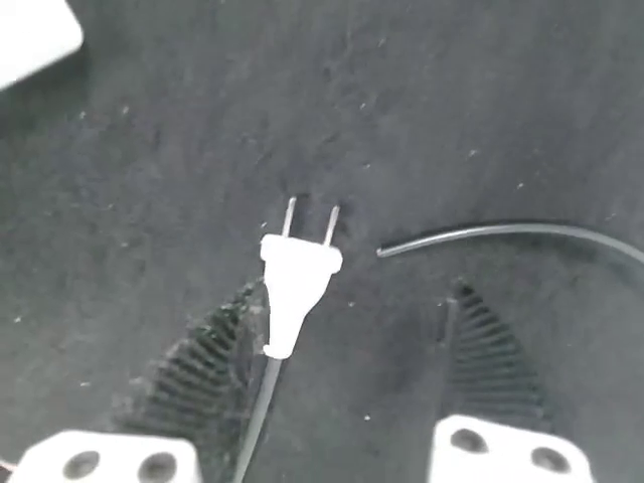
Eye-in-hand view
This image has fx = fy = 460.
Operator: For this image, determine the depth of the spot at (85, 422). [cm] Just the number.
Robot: 14.6
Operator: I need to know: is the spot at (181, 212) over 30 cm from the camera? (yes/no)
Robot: no
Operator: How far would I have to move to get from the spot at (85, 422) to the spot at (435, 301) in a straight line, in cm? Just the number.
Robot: 12.0
